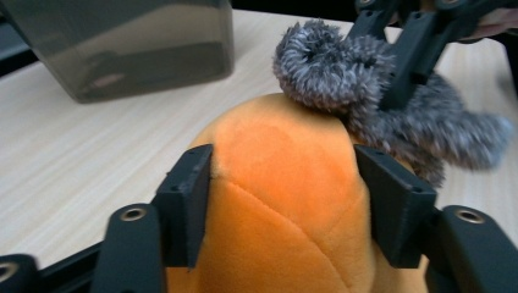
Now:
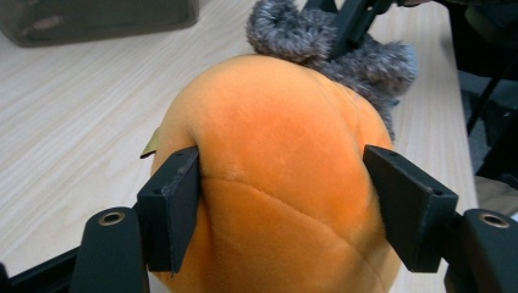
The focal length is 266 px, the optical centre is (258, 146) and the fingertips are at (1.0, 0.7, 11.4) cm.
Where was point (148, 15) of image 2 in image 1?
[187, 70]
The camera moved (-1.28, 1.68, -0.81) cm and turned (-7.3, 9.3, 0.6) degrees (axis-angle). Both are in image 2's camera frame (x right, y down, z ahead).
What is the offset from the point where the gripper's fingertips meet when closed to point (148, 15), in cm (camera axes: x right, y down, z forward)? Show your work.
In image 1: (187, 70)
Lens distortion: small
Without the rotation = (187, 70) rotated by (7.3, -9.3, -0.6) degrees = (132, 27)
Parallax in x = 132 − 148 = -16 px
Pixels from centre = 132 − 258 = -126 px
Depth = (focal length × move right − pixels from centre × move ahead) / parallax = (266 × (-1.28) − (-126) × (-0.81)) / (-16) = (-340.48 − 102.06) / (-16) = -442.54 / (-16) = 27.7 cm
Right of the camera ≈ -11.6 cm
Down from the camera ≈ -13.8 cm
Offset = (right, down, depth) − fingertips = (-11.6, -13.8, 27.7) − (1.0, 0.7, 11.4) = (-12.6, -14.5, 16.3) cm
Is that point where the fingertips would close? no
